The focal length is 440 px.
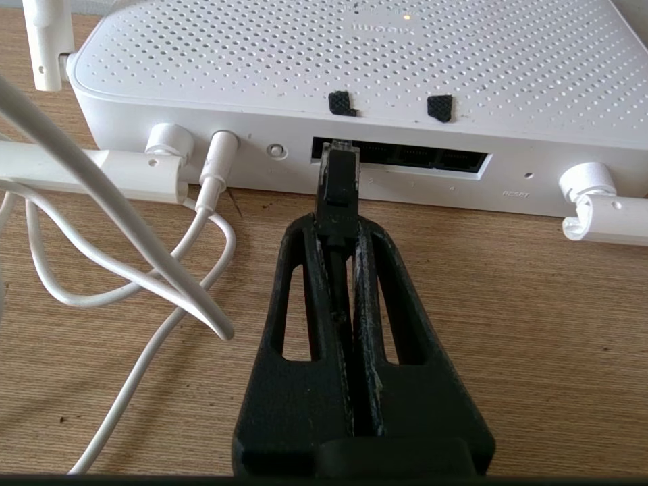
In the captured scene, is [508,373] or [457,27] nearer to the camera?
[508,373]

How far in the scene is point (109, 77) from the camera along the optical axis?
127 millimetres

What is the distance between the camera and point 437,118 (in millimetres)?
129

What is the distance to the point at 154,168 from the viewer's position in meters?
0.120

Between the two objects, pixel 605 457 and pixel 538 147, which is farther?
pixel 538 147

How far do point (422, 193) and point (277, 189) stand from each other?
0.047 m

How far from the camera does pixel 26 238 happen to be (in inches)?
5.10

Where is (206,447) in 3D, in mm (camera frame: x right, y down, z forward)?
(-28, 49, 103)

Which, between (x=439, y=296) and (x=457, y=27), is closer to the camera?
(x=439, y=296)

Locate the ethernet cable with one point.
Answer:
[339,177]

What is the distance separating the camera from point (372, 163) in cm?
13.9

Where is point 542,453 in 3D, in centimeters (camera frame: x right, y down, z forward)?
(5.2, 5.1, 10.9)

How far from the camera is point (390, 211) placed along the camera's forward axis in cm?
14.9

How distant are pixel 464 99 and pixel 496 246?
0.154 feet

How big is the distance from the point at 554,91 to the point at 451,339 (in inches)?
3.30

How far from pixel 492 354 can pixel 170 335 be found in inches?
3.46

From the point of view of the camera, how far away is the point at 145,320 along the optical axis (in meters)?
0.119

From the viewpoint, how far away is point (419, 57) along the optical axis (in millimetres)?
145
